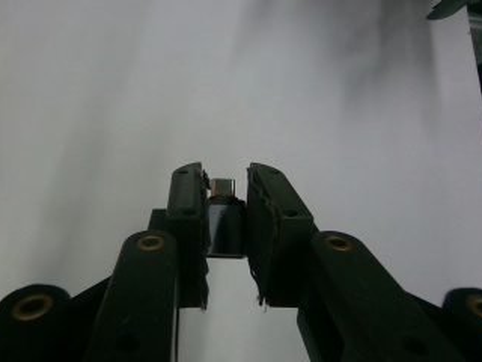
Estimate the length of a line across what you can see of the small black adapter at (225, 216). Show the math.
Real span ≈ 2.2 cm
Edge pixels: (225, 178), (225, 257)
Apparent span = 257 - 178 = 79 px
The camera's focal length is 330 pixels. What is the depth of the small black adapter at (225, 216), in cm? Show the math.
Distance = focal length * real span / apparent span = 330 * 2.2 / 79 = 9.2 cm
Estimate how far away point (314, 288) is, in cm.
7.2
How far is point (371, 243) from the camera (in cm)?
17.8
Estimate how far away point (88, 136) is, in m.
0.204
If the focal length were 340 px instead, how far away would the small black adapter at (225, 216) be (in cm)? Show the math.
Distance = focal length * real span / apparent span = 340 * 2.2 / 79 = 9.5 cm
